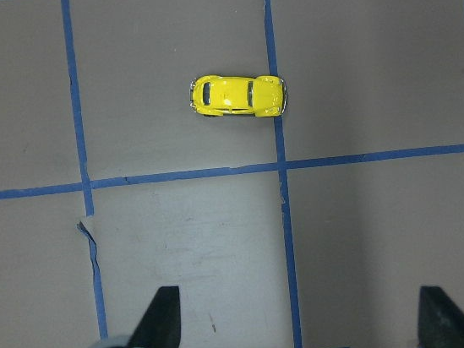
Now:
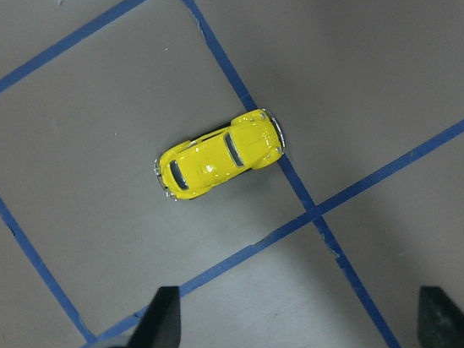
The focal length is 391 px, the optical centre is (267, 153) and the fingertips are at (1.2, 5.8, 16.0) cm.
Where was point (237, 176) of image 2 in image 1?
[243, 116]
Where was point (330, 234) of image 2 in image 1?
[285, 185]
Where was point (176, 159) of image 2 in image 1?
[210, 82]
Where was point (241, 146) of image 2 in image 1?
[256, 93]
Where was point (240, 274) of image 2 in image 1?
[212, 183]
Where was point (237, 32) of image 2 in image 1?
[287, 22]
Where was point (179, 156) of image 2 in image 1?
[213, 81]
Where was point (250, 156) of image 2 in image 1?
[258, 103]
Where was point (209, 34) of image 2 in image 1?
[268, 14]
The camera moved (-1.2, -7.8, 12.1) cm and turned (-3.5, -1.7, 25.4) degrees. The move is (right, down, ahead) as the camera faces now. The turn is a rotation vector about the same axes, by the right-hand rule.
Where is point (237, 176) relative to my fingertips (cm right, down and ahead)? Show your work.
Same point in image 1: (243, 116)
Lens distortion: small
Corrected for the turn = (243, 116) rotated by (3.5, 1.7, -25.4) degrees = (235, 104)
Parallax in y = 104 - 176 = -72 px
Pixels from centre = 104 - 153 = -49 px
Depth = (focal length * move down - pixels from centre * move ahead) / parallax = (391 * (-7.8) - (-49) * 12.1) / (-72) = (-3049.8 - (-592.9)) / (-72) = -2456.9 / (-72) = 34.1 cm
Right of the camera = (x - centre x) * depth / focal length = (237 - 267) * 34.1 / 391 = -2.6 cm
Down from the camera = (y - centre y) * depth / focal length = (176 - 153) * 34.1 / 391 = 2.0 cm
Offset = (right, down, depth) - fingertips = (-2.6, 2.0, 34.1) - (1.2, 5.8, 16.0) = (-3.8, -3.8, 18.1) cm
Between the fingers? no
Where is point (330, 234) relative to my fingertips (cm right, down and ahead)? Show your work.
Same point in image 1: (285, 185)
Lens distortion: small
Corrected for the turn = (285, 185) rotated by (3.5, 1.7, -25.4) degrees = (303, 149)
Parallax in y = 149 - 234 = -85 px
Pixels from centre = 149 - 153 = -4 px
Depth = (focal length * move down - pixels from centre * move ahead) / parallax = (391 * (-7.8) - (-4) * 12.1) / (-85) = (-3049.8 - (-48.4)) / (-85) = -3001.4 / (-85) = 35.3 cm
Right of the camera = (x - centre x) * depth / focal length = (330 - 267) * 35.3 / 391 = 5.7 cm
Down from the camera = (y - centre y) * depth / focal length = (234 - 153) * 35.3 / 391 = 7.3 cm
Offset = (right, down, depth) - fingertips = (5.7, 7.3, 35.3) - (1.2, 5.8, 16.0) = (4.5, 1.5, 19.3) cm
Between the fingers? no
